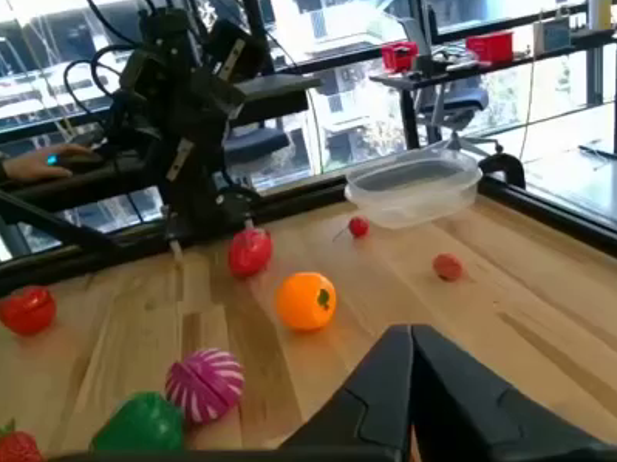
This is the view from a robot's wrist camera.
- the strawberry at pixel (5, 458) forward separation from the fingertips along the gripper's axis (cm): 17.5
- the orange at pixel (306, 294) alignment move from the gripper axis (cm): left: 6.6 / down: 12.6
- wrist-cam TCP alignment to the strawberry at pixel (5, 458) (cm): left: 25.9 / down: 18.9
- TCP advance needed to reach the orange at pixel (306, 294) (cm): 30.8
